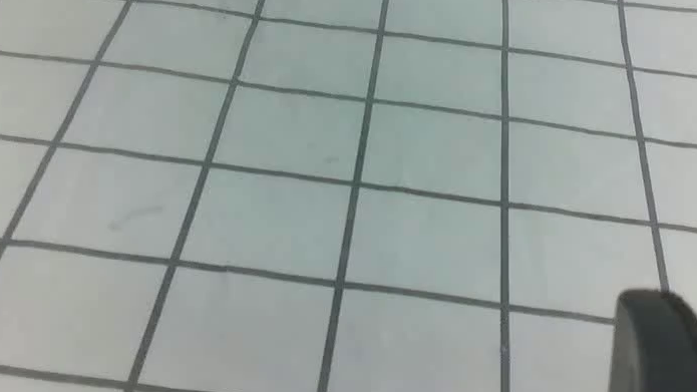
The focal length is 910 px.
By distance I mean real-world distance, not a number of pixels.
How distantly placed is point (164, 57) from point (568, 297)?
157 mm

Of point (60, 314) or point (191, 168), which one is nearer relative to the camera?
point (60, 314)

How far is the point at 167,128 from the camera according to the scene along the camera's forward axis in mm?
290

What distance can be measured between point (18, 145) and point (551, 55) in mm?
186

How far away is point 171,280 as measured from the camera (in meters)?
0.251

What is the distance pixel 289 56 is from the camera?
0.318m

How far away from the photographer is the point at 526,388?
0.237 metres

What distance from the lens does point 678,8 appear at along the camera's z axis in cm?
35.6

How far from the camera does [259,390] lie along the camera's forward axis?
231 millimetres

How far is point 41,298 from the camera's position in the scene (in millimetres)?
244

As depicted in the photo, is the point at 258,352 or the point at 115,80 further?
the point at 115,80

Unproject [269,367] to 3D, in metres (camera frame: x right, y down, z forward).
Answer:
(-0.020, 0.043, 0.235)

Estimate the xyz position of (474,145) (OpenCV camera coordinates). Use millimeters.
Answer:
(41, -16, 295)

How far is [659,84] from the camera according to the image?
323mm

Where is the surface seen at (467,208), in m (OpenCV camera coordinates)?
(0.036, 0.004, 0.277)

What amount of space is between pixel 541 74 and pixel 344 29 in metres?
0.073

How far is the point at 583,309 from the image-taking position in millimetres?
255

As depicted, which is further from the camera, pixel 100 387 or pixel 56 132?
pixel 56 132

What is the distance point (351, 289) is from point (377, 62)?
0.099 m

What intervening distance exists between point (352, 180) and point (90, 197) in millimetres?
78
